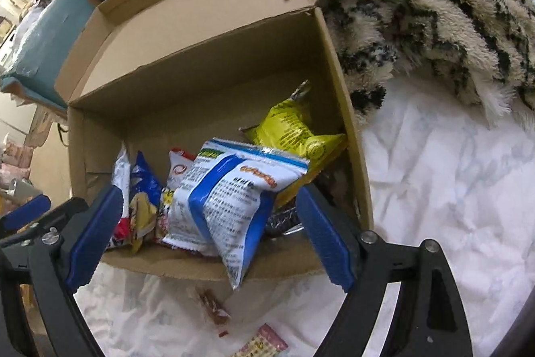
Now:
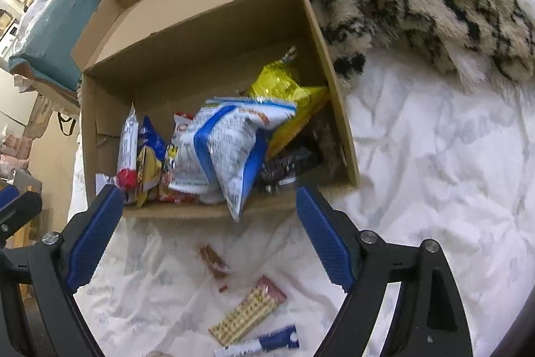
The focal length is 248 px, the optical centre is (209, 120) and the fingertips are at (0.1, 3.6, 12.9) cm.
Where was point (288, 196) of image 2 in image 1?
[293, 251]
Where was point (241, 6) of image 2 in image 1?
[244, 34]
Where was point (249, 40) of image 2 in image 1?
[255, 68]
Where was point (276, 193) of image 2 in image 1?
[281, 245]
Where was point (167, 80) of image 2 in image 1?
[163, 110]
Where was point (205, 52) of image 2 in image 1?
[204, 83]
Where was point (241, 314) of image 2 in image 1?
out of view
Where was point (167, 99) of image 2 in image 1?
[163, 132]
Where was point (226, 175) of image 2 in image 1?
[225, 247]
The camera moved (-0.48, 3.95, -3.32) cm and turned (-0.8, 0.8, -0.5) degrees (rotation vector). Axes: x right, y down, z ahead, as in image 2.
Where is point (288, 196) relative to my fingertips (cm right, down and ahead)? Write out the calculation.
Same point in image 1: (293, 251)
Lens distortion: too large to triangulate
Depth by eye ≈ 19.2 cm
Right of the camera ≈ 6.6 cm
Down from the camera ≈ 6.3 cm
From the fingertips = (right, down, depth) - fingertips = (6.6, 6.3, 19.2) - (0.1, 3.6, 12.9) = (6.5, 2.7, 6.3) cm
Is that point where the fingertips would close? no
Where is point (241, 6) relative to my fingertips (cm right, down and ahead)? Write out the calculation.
Same point in image 1: (244, 34)
Lens distortion: too large to triangulate
Depth by eye ≈ 21.5 cm
Right of the camera ≈ 3.0 cm
Down from the camera ≈ -10.7 cm
From the fingertips = (right, down, depth) - fingertips = (3.0, -10.7, 21.5) - (0.1, 3.6, 12.9) = (2.9, -14.3, 8.6) cm
Is that point where the fingertips would close? no
